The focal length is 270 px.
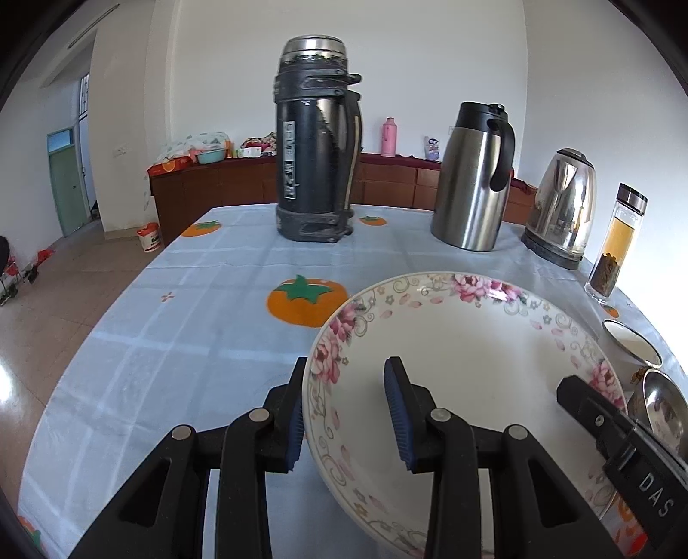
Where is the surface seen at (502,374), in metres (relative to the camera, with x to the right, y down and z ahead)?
(0.096, 0.049, 0.138)

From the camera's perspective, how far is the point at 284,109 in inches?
11.82

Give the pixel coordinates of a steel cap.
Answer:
(314, 47)

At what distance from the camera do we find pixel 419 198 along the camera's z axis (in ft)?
6.56

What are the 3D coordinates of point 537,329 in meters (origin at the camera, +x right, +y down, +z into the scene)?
(0.128, 0.022, 0.143)

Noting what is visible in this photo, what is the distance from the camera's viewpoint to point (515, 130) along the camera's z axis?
1854mm

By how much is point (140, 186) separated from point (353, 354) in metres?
3.39

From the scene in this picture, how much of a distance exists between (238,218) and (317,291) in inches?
12.56

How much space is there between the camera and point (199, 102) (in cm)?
176.3

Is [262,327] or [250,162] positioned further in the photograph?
[250,162]

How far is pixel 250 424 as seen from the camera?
69 mm

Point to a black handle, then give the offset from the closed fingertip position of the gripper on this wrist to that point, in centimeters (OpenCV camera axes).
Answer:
(507, 152), offset (22.5, -23.6, 15.0)

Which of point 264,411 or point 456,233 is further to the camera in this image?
point 456,233

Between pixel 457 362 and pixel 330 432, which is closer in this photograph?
pixel 330 432

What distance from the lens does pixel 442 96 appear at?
1.76m

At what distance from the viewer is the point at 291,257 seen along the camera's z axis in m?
0.37

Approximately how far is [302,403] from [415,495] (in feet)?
0.21

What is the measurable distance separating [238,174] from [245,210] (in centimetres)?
168.8

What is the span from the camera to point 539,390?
0.12 metres
